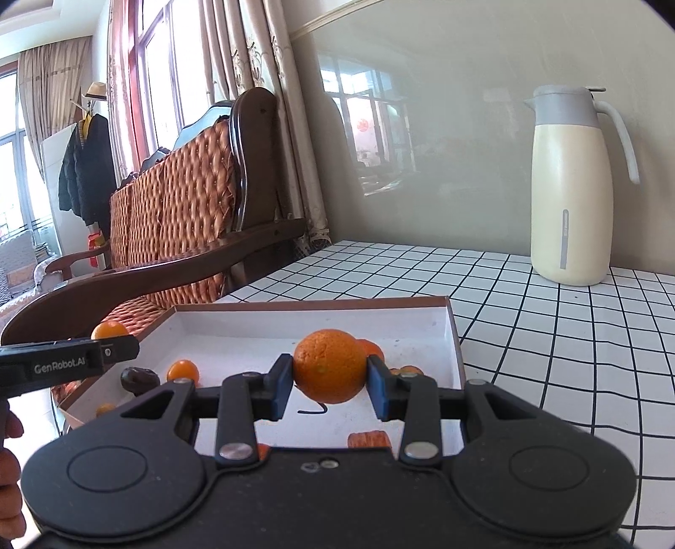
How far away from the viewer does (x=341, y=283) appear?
483 mm

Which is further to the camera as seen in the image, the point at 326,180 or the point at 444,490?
the point at 326,180

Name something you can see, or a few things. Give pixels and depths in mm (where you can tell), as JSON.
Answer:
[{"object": "cream thermos jug", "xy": [571, 190], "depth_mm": 295}, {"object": "small orange", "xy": [183, 372]}, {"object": "dark fruit", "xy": [139, 379], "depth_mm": 261}, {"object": "black-gridded white tabletop", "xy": [548, 338], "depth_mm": 259}]

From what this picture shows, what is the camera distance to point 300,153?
0.689 m

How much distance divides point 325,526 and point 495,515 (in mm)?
28

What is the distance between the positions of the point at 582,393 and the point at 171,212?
3.405 feet

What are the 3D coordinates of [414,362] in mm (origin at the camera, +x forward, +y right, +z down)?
(271, 76, 69)

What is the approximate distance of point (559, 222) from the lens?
319 mm

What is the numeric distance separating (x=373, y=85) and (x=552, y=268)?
1.609 ft

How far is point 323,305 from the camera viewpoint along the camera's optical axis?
322 mm

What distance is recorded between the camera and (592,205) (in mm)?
284

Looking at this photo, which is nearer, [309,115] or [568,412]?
[568,412]

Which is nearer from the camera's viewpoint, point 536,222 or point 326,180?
point 536,222

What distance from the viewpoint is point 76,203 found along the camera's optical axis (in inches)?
65.13

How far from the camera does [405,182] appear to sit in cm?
60.3

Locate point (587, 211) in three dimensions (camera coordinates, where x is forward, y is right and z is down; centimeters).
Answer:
(29.0, 32.5, -9.3)

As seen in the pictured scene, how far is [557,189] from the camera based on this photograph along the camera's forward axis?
31.0cm

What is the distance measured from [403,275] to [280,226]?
1.020 ft
